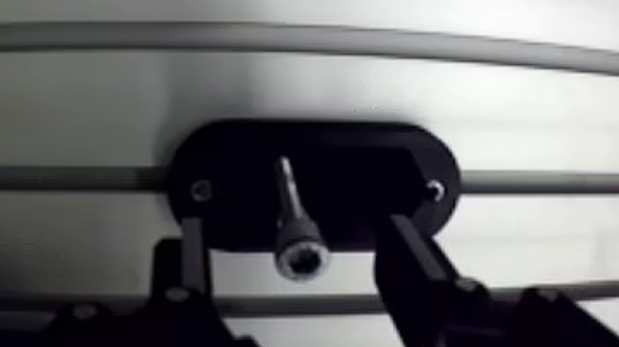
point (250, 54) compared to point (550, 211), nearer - point (250, 54)
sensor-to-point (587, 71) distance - 24.9 cm
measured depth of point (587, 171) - 26.3 cm
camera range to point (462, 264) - 25.9 cm
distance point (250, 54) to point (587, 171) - 15.0 cm
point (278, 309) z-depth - 25.4 cm
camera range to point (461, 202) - 25.1 cm
